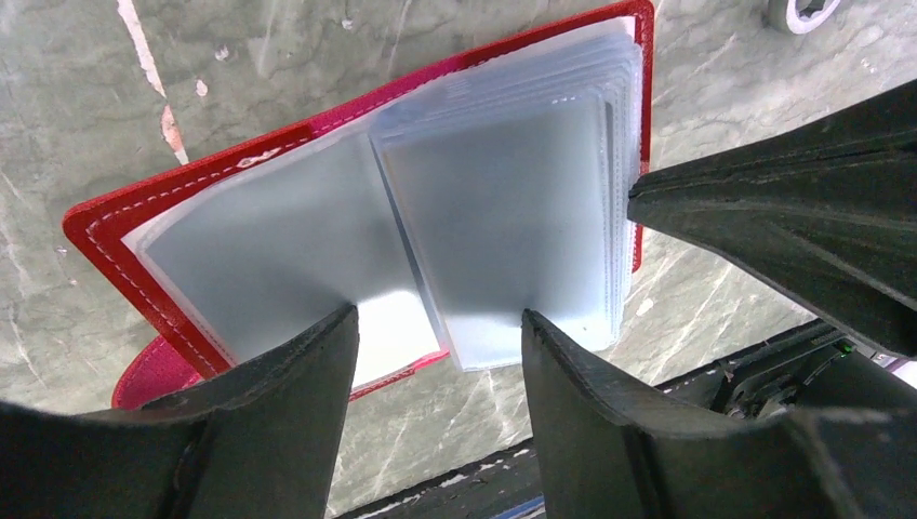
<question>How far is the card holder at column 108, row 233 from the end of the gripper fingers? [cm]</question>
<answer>9 centimetres.</answer>
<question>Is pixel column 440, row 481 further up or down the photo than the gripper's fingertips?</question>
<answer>Down.</answer>
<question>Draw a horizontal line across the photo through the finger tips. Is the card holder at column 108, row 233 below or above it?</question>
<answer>Above.</answer>
